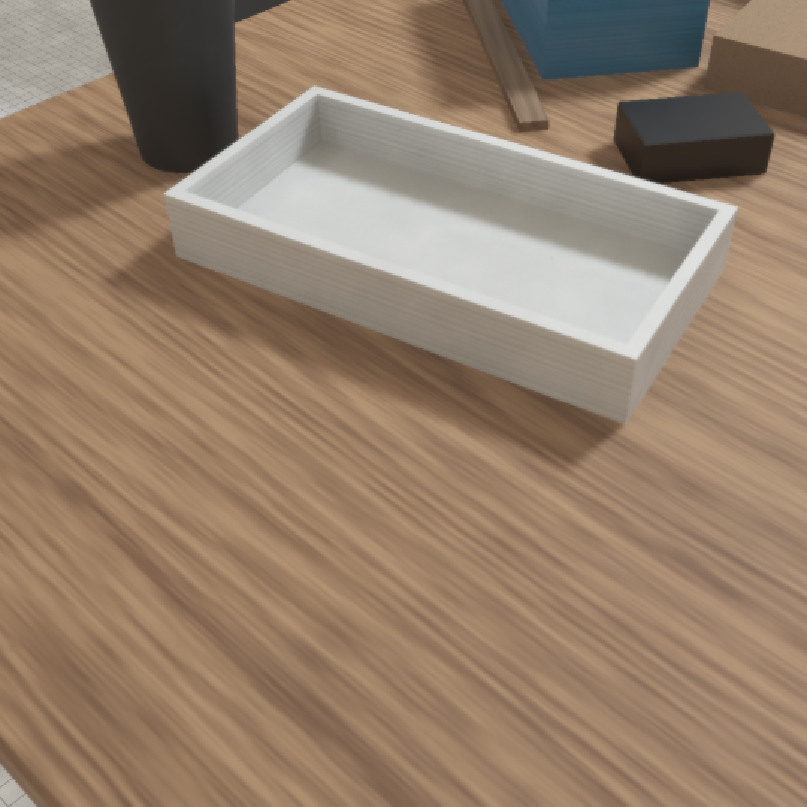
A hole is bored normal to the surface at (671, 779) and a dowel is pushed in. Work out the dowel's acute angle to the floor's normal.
about 0 degrees
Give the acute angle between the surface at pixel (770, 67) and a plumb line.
about 0 degrees
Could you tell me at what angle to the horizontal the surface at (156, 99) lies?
about 84 degrees
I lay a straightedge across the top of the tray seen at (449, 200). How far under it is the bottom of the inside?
about 0.026 m
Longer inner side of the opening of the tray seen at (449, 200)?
about 0.199 m
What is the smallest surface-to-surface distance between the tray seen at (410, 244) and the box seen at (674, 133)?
about 0.043 m
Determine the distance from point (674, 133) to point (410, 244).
about 0.140 m
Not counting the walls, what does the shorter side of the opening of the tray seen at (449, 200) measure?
about 0.098 m
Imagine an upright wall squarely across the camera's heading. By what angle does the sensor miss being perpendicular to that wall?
about 47 degrees
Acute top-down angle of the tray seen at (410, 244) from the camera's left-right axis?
about 31 degrees
